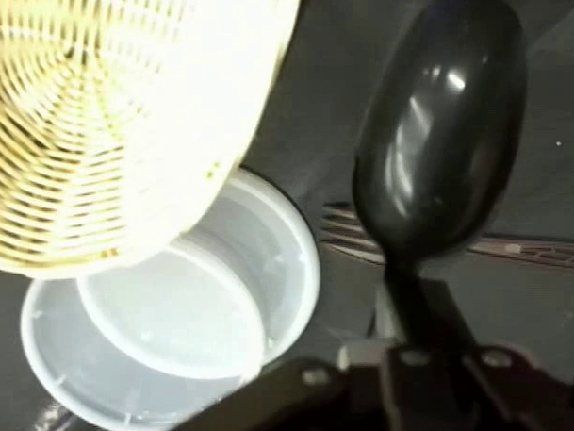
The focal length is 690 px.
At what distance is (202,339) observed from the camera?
0.348m

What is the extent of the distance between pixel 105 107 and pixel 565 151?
0.664 feet

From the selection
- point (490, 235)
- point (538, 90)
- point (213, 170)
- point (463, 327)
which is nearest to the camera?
point (463, 327)

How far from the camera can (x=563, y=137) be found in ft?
0.991

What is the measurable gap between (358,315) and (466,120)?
214 millimetres

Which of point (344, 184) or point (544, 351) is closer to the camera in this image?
point (344, 184)

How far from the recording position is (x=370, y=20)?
0.940ft

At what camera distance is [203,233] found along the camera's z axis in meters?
0.328

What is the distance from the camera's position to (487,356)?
0.412 ft

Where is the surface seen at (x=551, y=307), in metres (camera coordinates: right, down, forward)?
(0.130, 0.046, 0.337)

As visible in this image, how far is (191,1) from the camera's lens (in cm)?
28.6

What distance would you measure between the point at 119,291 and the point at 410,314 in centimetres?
21.8

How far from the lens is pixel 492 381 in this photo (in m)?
0.118

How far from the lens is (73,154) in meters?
0.309

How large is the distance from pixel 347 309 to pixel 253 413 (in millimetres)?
241

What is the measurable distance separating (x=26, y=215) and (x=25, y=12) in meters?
0.083

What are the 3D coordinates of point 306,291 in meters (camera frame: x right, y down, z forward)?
(0.010, 0.037, 0.334)

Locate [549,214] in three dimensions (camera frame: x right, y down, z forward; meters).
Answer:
(0.120, 0.000, 0.317)

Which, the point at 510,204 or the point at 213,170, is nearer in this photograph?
the point at 213,170

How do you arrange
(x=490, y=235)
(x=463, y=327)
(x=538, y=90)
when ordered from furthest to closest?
1. (x=490, y=235)
2. (x=538, y=90)
3. (x=463, y=327)

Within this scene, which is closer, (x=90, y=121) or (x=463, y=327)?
(x=463, y=327)

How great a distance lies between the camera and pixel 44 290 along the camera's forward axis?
33.2 centimetres
